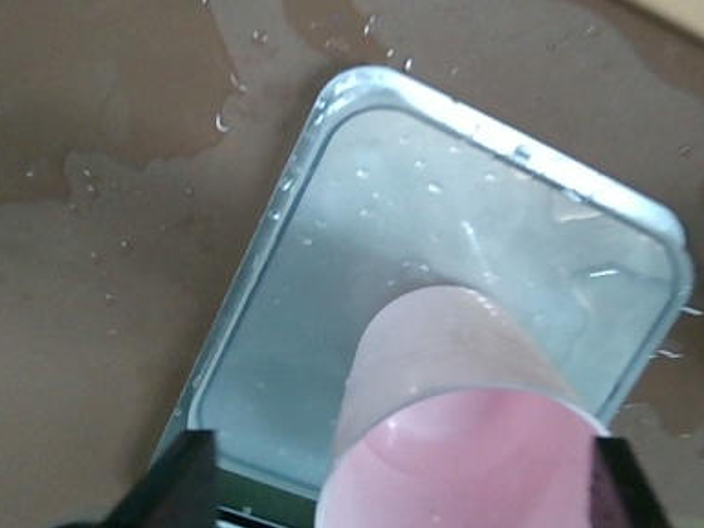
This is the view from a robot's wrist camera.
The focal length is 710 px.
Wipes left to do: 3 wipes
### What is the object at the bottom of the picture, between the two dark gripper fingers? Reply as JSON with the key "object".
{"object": "cup"}

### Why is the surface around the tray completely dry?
It isn't dry; there are water drops and wet patches on it.

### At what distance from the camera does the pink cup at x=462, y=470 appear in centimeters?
23.5 centimeters

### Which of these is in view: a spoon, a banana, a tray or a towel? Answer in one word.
Tray

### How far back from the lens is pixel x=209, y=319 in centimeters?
28.7 centimeters

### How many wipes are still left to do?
3 wipes

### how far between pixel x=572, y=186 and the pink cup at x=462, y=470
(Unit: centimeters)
10.1 centimeters

